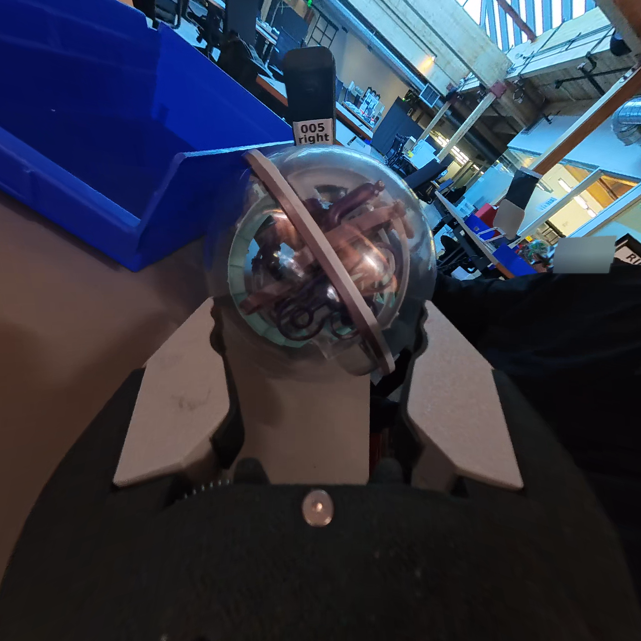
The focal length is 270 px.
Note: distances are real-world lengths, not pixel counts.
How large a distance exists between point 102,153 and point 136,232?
19.1 cm

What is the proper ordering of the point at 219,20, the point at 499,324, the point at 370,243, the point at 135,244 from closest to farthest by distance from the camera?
the point at 370,243, the point at 135,244, the point at 499,324, the point at 219,20

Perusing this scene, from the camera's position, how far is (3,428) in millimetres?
118

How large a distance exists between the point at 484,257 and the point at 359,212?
2381mm

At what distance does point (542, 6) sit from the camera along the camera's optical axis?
469.9cm

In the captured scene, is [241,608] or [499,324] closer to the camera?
[241,608]

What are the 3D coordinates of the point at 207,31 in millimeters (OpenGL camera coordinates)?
(-1463, 3747, -3492)

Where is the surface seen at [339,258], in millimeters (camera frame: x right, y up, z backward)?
(8, 28, -122)

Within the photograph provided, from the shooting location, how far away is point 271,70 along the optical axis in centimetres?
202.9

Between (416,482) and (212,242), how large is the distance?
0.138 m

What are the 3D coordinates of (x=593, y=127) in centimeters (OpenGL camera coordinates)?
(330.8, 234.4, -326.4)

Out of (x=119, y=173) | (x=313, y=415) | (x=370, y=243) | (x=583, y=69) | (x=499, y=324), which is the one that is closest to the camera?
(x=370, y=243)

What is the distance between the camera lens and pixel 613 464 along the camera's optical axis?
9.02 inches

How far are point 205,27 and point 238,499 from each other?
544.3 centimetres

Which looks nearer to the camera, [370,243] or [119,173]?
[370,243]

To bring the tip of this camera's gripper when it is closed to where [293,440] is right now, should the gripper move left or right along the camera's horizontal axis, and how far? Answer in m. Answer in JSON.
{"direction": "left", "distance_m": 0.019}

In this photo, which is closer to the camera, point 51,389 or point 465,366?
point 465,366

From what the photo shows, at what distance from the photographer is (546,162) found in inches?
138.65

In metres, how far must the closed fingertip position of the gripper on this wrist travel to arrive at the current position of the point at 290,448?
0.111

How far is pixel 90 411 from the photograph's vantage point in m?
0.138

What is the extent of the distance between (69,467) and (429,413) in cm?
8.6

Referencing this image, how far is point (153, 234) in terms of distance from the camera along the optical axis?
0.596ft

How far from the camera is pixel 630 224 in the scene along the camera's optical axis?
144.61 inches

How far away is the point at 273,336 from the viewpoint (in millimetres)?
136

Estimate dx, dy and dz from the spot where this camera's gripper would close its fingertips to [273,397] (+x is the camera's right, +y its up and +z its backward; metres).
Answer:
(-0.035, -0.073, -0.052)

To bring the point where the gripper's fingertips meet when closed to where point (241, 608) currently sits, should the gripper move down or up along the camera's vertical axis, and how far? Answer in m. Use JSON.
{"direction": "down", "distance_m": 0.057}

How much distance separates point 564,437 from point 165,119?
611 millimetres
